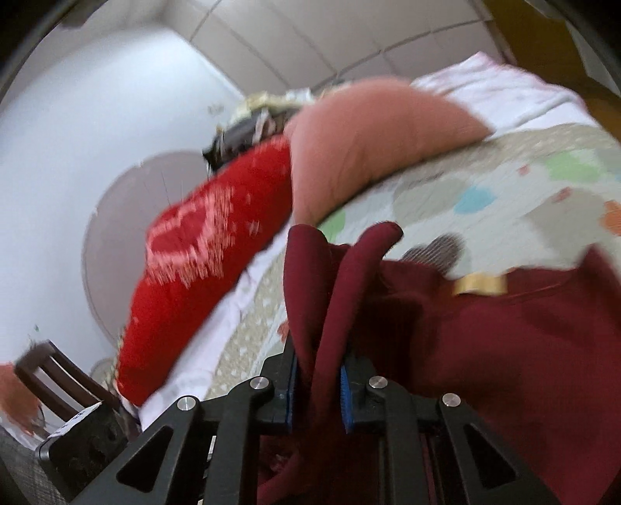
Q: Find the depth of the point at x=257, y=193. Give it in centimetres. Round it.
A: 56 centimetres
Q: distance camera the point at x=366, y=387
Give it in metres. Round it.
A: 0.08 metres
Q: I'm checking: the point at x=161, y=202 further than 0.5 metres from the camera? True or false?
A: true
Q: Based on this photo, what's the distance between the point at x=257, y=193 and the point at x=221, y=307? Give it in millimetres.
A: 287 millimetres
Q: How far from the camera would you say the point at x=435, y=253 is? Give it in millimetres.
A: 249 millimetres
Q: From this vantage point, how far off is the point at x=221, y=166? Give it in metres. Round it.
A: 0.99 metres
